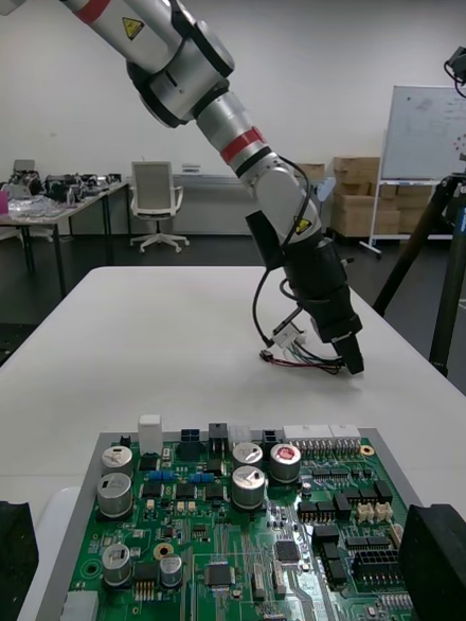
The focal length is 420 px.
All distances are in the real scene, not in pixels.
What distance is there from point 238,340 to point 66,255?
3.920 metres

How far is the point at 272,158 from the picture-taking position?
59.3cm

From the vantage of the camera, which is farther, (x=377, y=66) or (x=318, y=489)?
(x=377, y=66)

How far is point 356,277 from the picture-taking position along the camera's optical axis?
3.752m

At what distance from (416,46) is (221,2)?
2143 mm

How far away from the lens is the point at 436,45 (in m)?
4.551

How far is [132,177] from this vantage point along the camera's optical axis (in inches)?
169.49

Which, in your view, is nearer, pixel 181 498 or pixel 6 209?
pixel 181 498

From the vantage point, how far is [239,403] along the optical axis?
0.579m

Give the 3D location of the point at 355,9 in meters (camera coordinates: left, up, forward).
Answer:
(-1.277, 3.151, 4.364)

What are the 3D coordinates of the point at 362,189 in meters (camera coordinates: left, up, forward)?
(-1.447, 1.354, 4.682)

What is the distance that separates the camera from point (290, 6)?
429.0 centimetres

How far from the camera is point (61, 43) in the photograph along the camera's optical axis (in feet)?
13.451

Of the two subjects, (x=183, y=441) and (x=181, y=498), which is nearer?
(x=181, y=498)

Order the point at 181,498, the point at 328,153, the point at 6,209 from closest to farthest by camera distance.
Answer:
the point at 181,498 → the point at 6,209 → the point at 328,153

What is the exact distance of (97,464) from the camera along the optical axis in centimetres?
25.2

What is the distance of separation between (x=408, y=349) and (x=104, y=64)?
4611 millimetres

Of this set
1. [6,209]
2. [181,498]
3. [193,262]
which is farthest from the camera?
[193,262]

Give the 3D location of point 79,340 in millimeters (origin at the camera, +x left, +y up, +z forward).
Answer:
(279, -55, 753)

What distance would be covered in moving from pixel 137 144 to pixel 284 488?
15.728ft

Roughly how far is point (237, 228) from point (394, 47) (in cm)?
256.1

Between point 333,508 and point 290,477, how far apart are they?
0.093ft

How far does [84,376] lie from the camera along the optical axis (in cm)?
63.1
